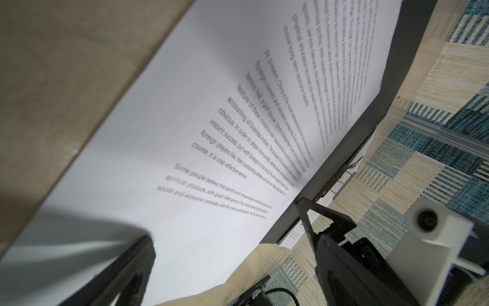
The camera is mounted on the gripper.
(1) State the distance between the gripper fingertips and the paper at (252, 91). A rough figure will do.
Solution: 77 mm
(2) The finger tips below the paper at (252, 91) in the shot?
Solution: yes
